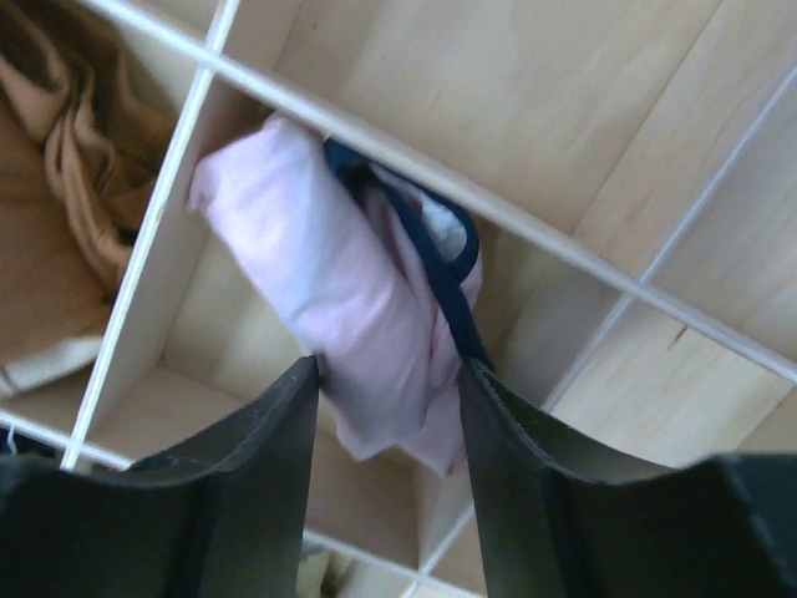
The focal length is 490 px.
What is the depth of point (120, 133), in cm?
13.0
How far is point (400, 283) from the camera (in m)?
0.134
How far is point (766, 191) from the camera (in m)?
0.155
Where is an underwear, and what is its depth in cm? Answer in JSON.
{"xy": [336, 288], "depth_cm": 12.8}
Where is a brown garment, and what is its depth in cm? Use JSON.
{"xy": [76, 161], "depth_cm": 12.0}
